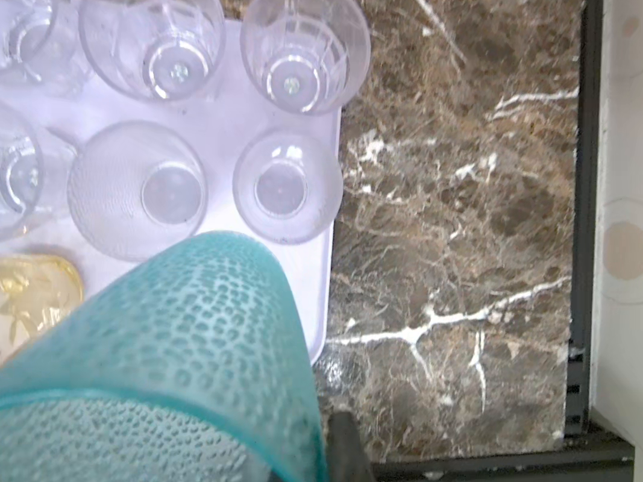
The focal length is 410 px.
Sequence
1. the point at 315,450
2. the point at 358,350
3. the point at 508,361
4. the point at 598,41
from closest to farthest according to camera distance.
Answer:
the point at 315,450
the point at 358,350
the point at 508,361
the point at 598,41

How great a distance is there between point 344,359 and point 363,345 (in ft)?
0.068

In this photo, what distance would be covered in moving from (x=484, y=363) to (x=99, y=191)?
1.143ft

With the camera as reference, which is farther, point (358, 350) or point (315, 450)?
point (358, 350)

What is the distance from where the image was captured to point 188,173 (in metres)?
0.240

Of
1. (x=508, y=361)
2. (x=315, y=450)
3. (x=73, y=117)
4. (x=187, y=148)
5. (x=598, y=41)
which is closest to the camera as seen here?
(x=315, y=450)

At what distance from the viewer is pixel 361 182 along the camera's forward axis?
35.6 centimetres

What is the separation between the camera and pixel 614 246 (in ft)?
1.443

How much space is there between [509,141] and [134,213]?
328 mm

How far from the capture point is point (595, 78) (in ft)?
1.423

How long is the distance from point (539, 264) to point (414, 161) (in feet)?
0.509

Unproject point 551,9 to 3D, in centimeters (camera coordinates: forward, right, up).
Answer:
(37.5, 22.2, 20.9)

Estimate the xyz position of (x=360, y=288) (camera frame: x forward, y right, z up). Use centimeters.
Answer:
(36.4, 3.4, -3.8)

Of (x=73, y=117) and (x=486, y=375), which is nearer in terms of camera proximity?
(x=73, y=117)

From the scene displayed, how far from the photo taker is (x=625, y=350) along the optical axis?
1.420ft

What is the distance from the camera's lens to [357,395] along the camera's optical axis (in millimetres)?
371

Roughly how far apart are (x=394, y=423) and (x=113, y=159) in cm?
30.9

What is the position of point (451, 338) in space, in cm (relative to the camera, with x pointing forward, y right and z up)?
(38.2, 11.9, -8.2)

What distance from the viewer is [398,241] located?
1.202 ft

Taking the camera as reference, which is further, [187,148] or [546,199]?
[546,199]

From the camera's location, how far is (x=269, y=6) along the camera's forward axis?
0.253 meters

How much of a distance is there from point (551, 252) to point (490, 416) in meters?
0.156

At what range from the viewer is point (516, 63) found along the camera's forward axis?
0.373m
